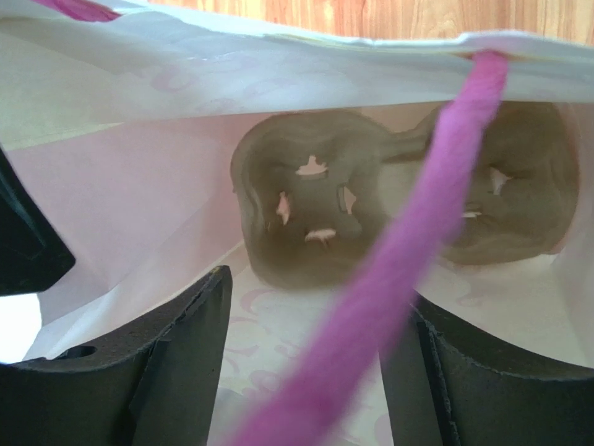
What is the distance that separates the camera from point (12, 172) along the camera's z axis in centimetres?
9.1

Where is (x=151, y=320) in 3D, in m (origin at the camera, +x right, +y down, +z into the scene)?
(-0.034, 0.023, 0.094)

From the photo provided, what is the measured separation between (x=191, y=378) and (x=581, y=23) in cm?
30.5

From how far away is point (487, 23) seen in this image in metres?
0.292

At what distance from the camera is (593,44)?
0.248 meters

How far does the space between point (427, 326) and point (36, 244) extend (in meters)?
0.097

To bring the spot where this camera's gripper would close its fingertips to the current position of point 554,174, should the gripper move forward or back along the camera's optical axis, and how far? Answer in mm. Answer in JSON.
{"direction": "forward", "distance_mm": 101}

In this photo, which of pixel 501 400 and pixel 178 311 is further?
pixel 178 311

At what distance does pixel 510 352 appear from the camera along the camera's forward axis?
75 mm

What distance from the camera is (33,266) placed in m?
0.101

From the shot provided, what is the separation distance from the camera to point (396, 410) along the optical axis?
0.109m

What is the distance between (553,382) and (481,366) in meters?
0.022

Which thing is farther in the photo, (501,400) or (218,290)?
(218,290)

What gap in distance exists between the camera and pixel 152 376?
7.2 cm

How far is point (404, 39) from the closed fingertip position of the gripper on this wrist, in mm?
279

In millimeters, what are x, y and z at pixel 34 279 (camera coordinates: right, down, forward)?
(-67, 14, 102)

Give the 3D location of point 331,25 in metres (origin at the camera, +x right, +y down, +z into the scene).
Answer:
(0.034, -0.196, 0.400)

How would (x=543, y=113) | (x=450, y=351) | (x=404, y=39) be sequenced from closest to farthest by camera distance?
(x=450, y=351) → (x=543, y=113) → (x=404, y=39)

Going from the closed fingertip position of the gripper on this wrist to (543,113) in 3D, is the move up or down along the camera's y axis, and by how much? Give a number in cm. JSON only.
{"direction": "up", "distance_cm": 8.9}

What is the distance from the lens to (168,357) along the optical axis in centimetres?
8.0

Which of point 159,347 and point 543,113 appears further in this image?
point 543,113

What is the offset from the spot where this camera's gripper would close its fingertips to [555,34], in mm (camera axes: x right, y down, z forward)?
(170, -146, 113)

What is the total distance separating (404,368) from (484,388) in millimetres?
45

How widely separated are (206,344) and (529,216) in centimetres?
23.2

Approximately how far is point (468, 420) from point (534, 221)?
9.21 inches

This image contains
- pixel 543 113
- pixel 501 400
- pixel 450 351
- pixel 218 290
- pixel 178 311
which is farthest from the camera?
pixel 543 113

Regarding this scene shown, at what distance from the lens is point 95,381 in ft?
0.174
